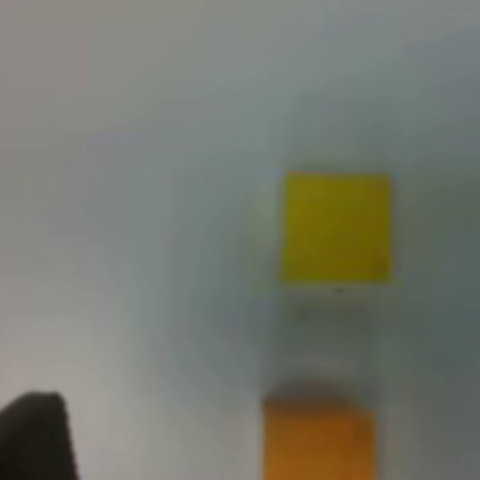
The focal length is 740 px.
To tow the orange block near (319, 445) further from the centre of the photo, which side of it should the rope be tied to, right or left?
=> right
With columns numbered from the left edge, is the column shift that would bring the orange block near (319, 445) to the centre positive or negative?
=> negative
